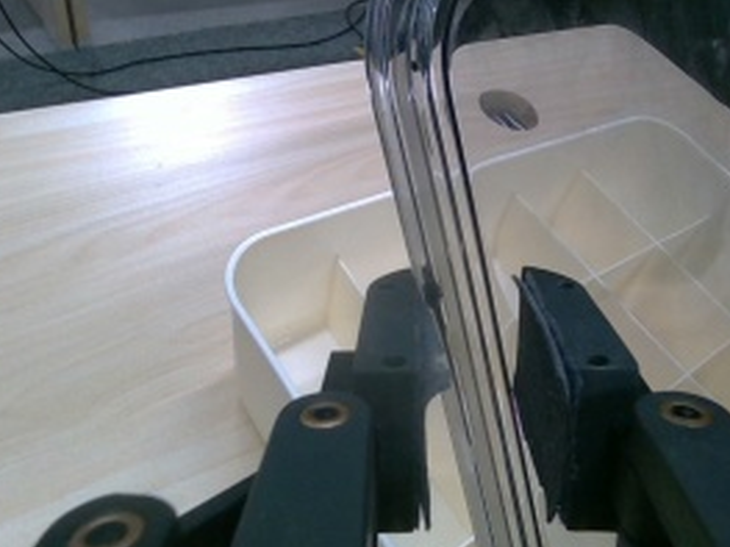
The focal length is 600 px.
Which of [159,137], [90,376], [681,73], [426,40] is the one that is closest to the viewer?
[426,40]

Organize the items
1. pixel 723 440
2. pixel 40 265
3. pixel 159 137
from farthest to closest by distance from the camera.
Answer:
pixel 159 137
pixel 40 265
pixel 723 440

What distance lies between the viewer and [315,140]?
395 millimetres

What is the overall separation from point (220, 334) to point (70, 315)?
66mm

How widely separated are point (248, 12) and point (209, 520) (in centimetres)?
168.6

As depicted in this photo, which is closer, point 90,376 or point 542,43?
point 542,43

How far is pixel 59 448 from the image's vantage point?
0.247 meters

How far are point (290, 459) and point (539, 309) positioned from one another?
4.6 cm

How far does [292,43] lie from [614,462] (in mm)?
1614

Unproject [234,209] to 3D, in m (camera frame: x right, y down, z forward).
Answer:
(-0.072, -0.036, 0.344)

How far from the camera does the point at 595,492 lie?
7.7 cm

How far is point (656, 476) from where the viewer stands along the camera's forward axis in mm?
61

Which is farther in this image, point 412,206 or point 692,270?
point 692,270

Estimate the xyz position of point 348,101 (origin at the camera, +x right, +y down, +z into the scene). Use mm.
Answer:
(-11, -121, 429)

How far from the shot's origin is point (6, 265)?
0.965ft

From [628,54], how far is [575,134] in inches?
1.36

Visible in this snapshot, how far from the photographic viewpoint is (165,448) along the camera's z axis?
254mm

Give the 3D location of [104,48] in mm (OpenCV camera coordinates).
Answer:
(-566, -491, 1366)

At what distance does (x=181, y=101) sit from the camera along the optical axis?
1.284ft

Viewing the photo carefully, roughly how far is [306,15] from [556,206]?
163.0 cm

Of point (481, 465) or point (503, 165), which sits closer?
point (481, 465)

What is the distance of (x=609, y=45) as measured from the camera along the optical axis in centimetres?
17.2

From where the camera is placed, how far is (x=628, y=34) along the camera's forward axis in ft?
0.579
